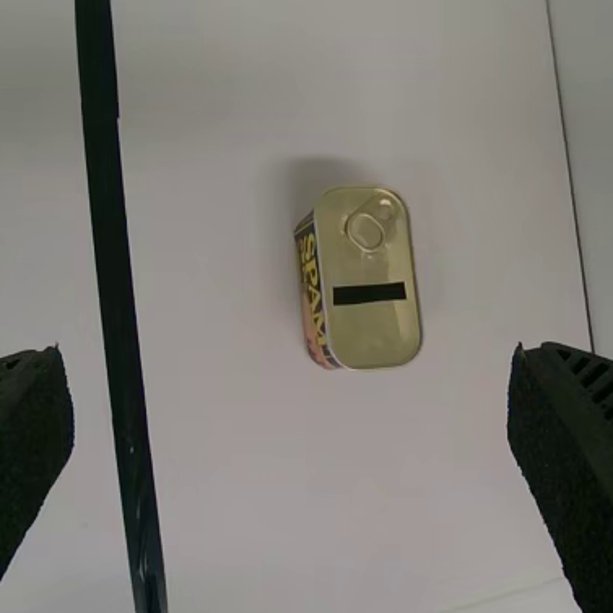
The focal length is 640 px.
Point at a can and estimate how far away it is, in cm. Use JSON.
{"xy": [361, 322], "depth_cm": 34.3}
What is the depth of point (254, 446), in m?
0.36
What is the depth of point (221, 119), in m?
0.38
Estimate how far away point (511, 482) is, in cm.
41.6
